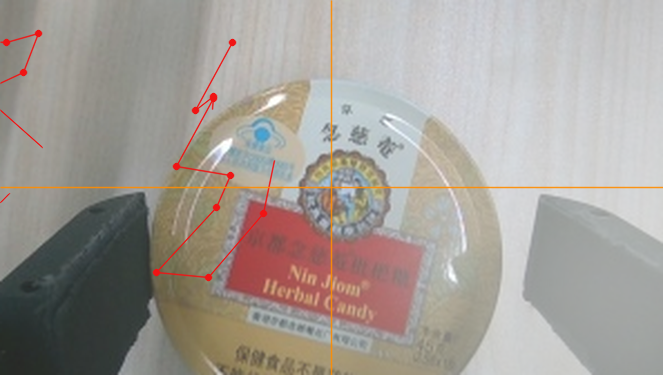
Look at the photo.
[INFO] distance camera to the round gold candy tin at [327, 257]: 10 centimeters
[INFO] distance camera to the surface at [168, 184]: 9 centimeters
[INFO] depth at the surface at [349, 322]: 10 centimeters
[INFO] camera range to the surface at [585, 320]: 8 centimeters
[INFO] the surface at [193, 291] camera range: 9 centimeters
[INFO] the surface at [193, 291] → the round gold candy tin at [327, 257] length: 3 centimeters
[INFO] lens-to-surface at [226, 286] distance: 9 centimeters
